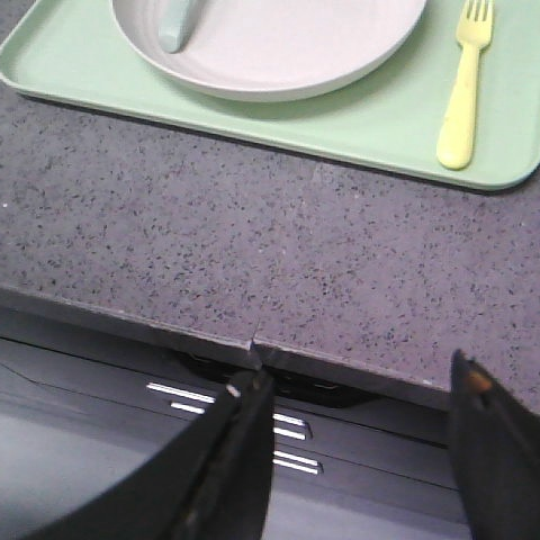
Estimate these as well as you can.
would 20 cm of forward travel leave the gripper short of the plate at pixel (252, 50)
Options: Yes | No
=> Yes
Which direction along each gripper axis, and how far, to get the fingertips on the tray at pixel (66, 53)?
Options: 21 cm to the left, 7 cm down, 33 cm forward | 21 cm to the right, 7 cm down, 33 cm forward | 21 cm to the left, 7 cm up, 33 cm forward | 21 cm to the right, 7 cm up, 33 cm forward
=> 21 cm to the left, 7 cm up, 33 cm forward
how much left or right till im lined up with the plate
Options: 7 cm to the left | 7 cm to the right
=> 7 cm to the left
